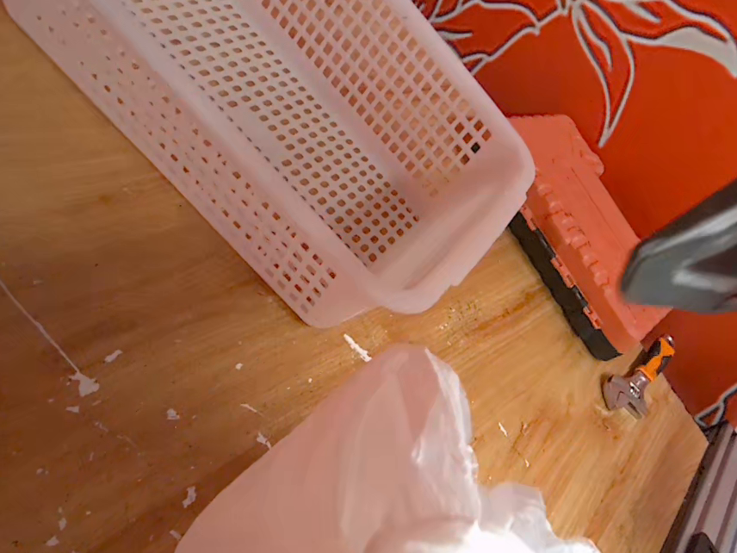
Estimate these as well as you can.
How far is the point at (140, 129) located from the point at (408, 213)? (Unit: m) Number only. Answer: 0.23
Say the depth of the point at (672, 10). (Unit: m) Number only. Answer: 0.63
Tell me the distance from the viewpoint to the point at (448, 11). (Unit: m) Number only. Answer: 0.83
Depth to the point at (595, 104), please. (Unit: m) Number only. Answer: 0.71
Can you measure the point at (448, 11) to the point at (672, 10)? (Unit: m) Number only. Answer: 0.31
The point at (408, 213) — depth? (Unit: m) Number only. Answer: 0.54
